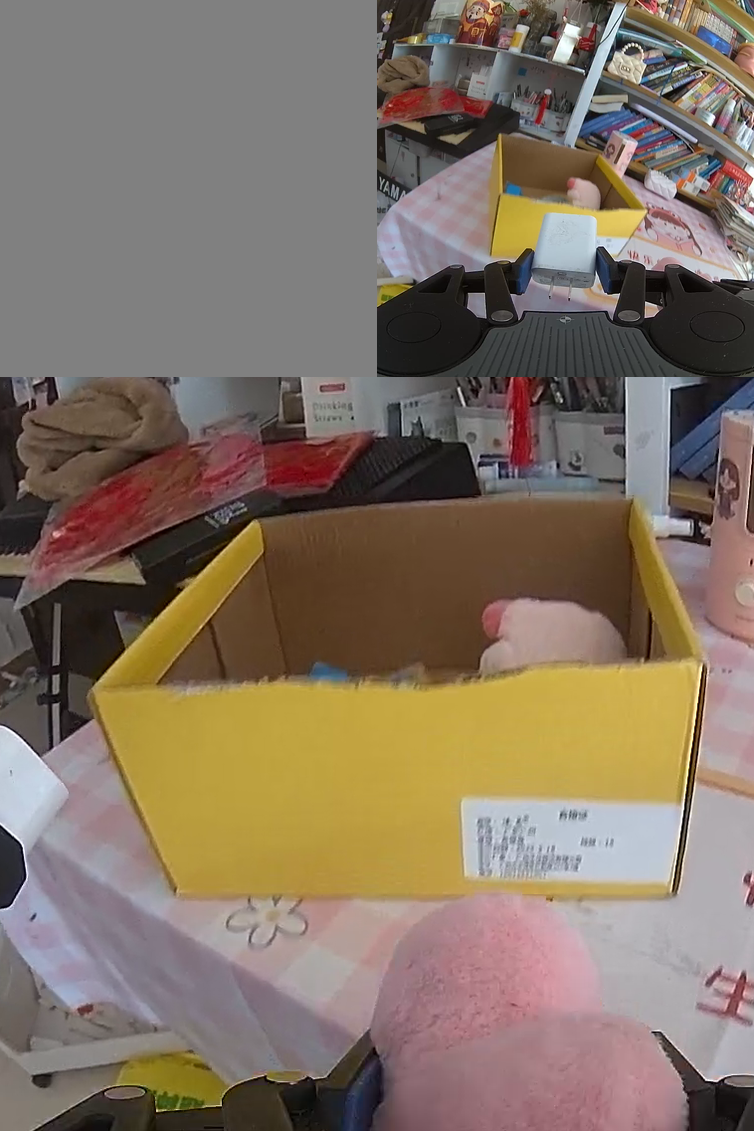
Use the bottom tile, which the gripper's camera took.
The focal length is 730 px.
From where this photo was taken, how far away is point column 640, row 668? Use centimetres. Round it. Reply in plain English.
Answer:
About 25 cm from the camera.
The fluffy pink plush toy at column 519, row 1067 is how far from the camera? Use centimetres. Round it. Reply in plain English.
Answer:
The fluffy pink plush toy at column 519, row 1067 sits about 9 cm away.
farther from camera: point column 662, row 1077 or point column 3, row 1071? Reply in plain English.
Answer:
Point column 3, row 1071 is more distant.
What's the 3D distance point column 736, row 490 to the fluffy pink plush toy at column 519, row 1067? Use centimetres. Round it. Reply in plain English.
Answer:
I'd say 47 cm.
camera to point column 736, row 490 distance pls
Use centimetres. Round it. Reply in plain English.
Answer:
Point column 736, row 490 sits about 44 cm away.
